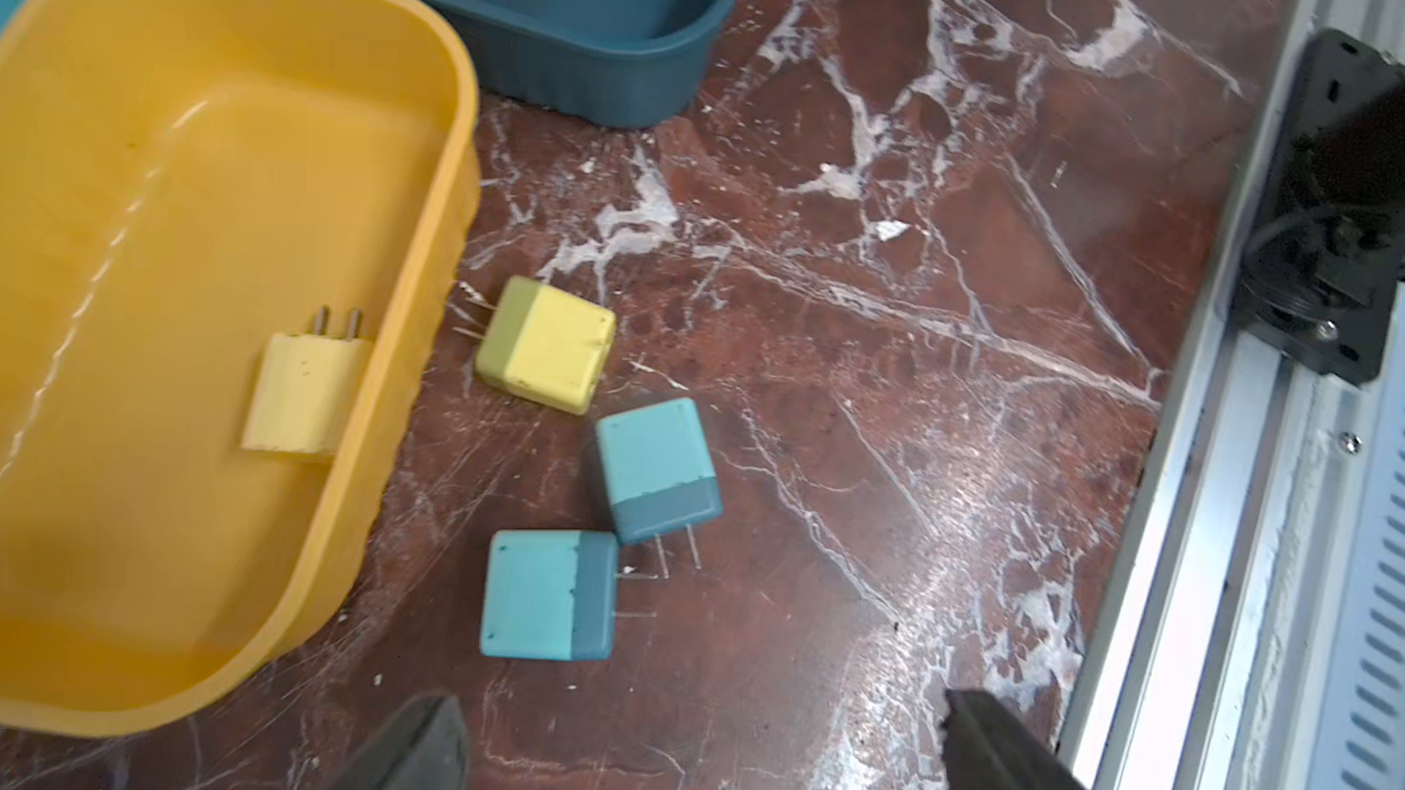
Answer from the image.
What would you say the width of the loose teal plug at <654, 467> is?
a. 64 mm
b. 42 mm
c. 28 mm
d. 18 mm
b
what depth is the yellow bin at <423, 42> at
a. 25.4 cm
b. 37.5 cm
a
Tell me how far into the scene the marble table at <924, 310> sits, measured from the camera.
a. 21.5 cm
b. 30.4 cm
b
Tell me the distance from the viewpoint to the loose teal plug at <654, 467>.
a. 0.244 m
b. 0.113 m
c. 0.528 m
a
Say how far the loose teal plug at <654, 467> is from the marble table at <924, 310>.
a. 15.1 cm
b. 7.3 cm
a
